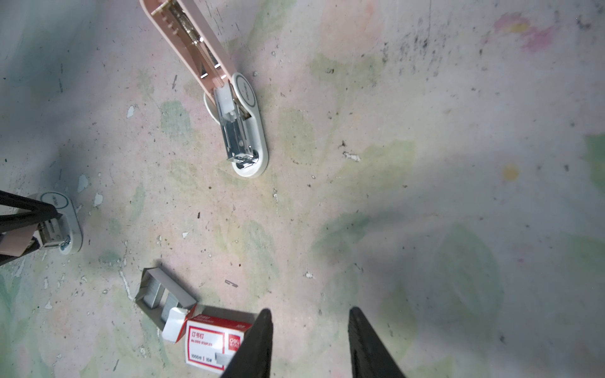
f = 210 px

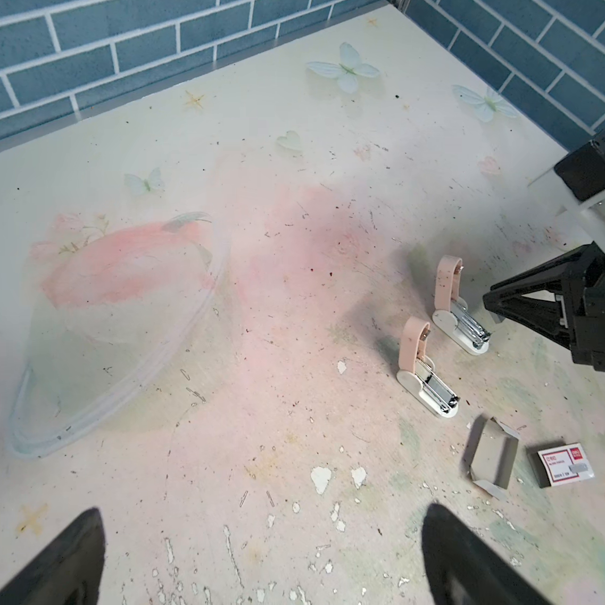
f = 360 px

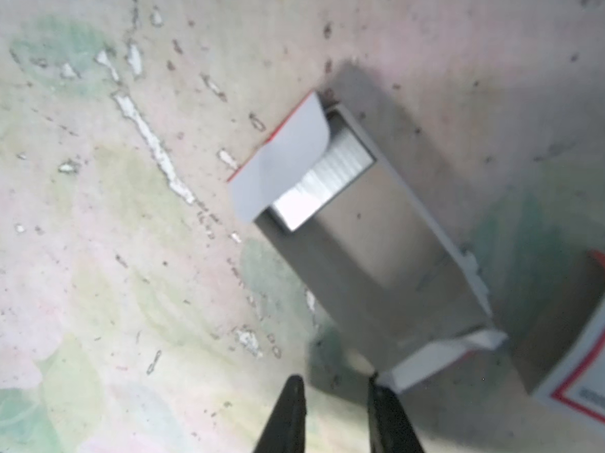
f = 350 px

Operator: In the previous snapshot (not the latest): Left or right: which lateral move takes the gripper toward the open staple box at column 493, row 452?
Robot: right
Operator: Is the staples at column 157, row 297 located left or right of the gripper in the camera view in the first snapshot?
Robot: left
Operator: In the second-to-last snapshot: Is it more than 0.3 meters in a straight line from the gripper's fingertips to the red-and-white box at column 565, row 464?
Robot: yes
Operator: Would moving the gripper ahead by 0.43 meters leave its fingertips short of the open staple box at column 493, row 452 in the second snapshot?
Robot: no
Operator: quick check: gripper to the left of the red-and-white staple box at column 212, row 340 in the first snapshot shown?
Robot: no
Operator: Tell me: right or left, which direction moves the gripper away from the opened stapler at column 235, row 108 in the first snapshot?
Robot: right
